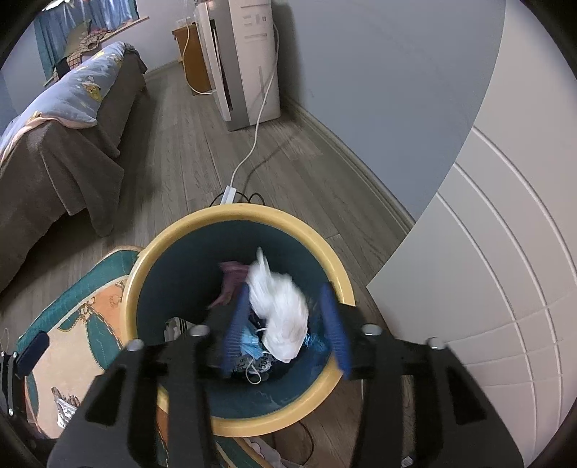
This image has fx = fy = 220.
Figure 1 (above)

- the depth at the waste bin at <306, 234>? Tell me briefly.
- 9.6 inches or so.
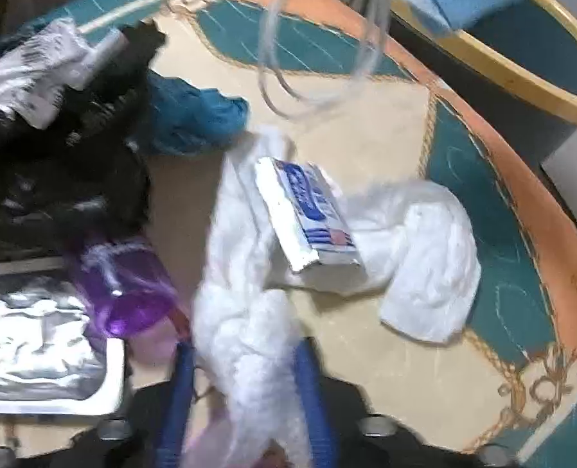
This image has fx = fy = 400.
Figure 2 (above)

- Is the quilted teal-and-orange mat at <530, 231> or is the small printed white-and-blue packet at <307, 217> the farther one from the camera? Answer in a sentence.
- That would be the quilted teal-and-orange mat.
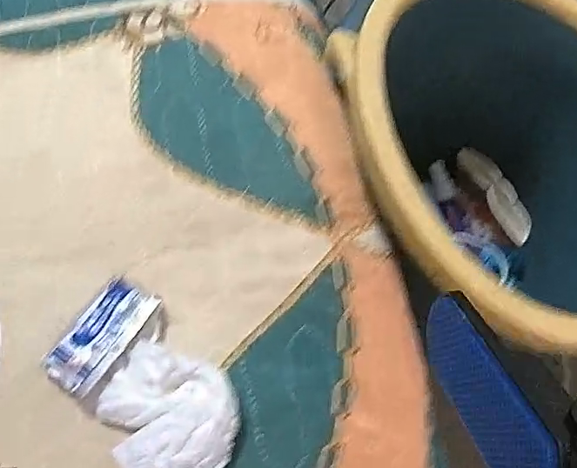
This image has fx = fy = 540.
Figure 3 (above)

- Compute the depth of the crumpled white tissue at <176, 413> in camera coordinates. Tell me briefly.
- Approximately 8.0 inches.
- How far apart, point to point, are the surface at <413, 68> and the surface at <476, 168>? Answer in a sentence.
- They're about 5.1 inches apart.
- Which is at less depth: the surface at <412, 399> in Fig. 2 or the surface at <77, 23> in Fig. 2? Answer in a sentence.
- The surface at <412, 399> in Fig. 2 is closer.
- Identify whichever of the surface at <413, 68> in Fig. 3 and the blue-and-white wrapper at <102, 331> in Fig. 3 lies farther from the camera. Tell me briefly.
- Looks like the surface at <413, 68> in Fig. 3.
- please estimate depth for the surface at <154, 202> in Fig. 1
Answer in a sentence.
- It's 25.6 inches away.
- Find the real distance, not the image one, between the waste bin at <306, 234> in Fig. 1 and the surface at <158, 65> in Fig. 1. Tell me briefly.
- approx 124.5 inches
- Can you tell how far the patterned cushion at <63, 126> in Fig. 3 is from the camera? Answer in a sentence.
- It's roughly 10.3 inches from the lens.
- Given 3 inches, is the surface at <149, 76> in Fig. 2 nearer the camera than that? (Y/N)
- N
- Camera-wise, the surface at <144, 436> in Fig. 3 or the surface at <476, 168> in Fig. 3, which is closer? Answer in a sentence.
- The surface at <144, 436> in Fig. 3 is closer.
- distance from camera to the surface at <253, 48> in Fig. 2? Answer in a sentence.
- That's 8.3 inches.
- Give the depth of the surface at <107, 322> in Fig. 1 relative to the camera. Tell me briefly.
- 8.5 inches or so.
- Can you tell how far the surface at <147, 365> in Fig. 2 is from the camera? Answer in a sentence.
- The depth is 5.3 inches.
